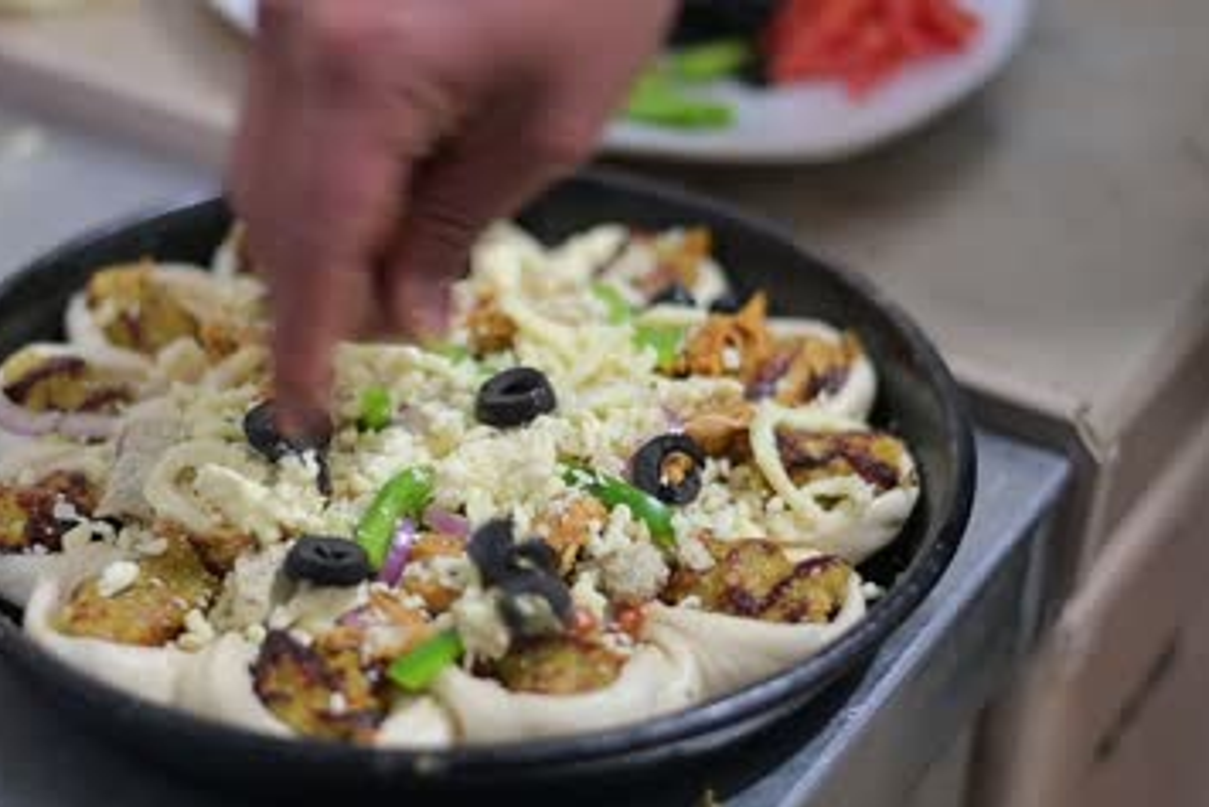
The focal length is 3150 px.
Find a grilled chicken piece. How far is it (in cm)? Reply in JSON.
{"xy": [764, 583], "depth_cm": 80.1}
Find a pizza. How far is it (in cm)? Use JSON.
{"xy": [441, 498], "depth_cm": 81.9}
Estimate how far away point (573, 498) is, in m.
0.81
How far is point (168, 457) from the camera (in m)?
0.83
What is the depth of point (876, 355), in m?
0.90
